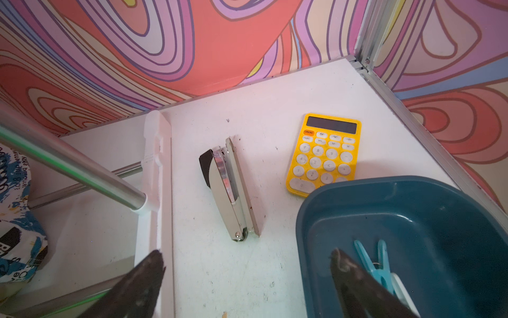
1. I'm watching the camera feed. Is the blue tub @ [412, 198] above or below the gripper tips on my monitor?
The blue tub @ [412, 198] appears above the gripper tips in the shot.
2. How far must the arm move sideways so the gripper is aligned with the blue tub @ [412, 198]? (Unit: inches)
Lining my fingers up with the blue tub @ [412, 198] takes a sideways move of 7.2 in to the right.
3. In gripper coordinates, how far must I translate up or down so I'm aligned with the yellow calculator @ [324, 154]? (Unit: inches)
The gripper's vertical error to the yellow calculator @ [324, 154], expressed in its own frame, is 1.1 in down.
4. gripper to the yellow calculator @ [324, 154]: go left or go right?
For alignment with the yellow calculator @ [324, 154], the direction of travel is right.
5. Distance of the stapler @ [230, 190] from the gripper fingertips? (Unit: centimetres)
The straight-line distance between the gripper tips and the stapler @ [230, 190] is 16.2 cm.
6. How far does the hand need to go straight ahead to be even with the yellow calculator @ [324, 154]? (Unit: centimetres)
Depth-wise, along the approach, the yellow calculator @ [324, 154] lies in front of the fingers by 18.3 cm.
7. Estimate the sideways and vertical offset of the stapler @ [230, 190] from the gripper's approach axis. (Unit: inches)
The sideways and vertical offset from the gripper's axis to the stapler @ [230, 190] is 0.9 in to the left and 2.5 in down.
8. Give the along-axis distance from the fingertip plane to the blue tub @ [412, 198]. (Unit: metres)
Along the gripper's pointing direction, the blue tub @ [412, 198] lies ahead of the fingertips by 0.096 m.
